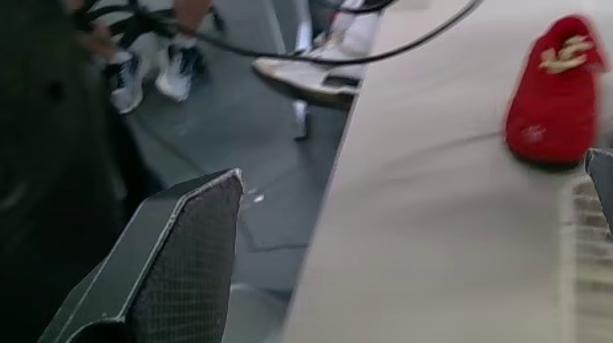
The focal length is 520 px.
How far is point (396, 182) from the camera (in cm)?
43.0
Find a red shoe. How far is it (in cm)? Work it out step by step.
Location: (553, 114)
Edge pixels: (520, 80), (597, 102)
Size in the image = √((597 - 520)² + (102 - 80)²) = 80 px
Actual size ≈ 6.6 cm
Distance = focal length × actual size / size in the image = 520 × 6.6 / 80 = 42.9 cm
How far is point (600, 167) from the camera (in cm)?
10.3
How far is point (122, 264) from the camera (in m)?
0.066
